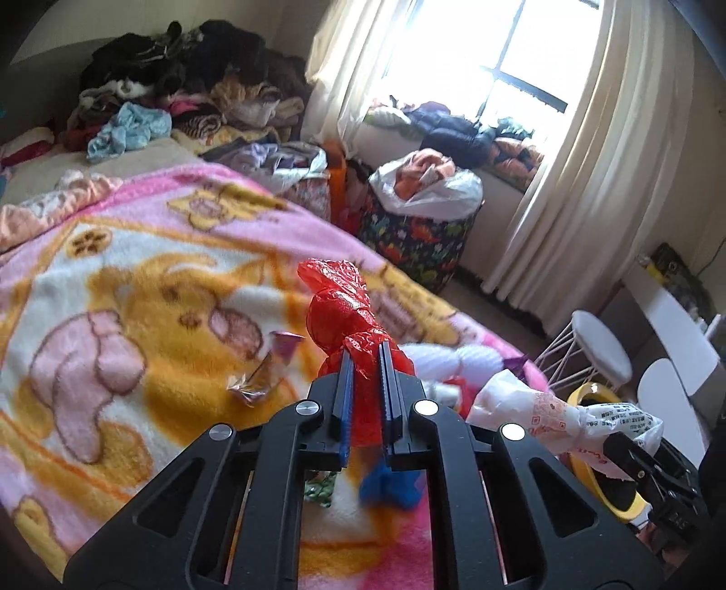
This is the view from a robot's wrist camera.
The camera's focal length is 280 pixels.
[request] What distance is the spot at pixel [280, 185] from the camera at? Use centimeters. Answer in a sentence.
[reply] The spot at pixel [280, 185] appears at a camera distance of 111.7 centimeters.
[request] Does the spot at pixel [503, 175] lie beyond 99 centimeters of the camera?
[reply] yes
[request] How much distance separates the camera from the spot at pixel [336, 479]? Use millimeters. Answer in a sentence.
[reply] From where the picture was taken, the spot at pixel [336, 479] is about 177 millimeters away.
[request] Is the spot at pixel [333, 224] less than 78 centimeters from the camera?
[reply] no
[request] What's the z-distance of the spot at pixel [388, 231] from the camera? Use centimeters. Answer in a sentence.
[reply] Seen from the camera, the spot at pixel [388, 231] lies at a depth of 121.0 centimeters.
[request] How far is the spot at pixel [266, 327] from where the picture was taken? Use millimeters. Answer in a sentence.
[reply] The camera is separated from the spot at pixel [266, 327] by 282 millimeters.
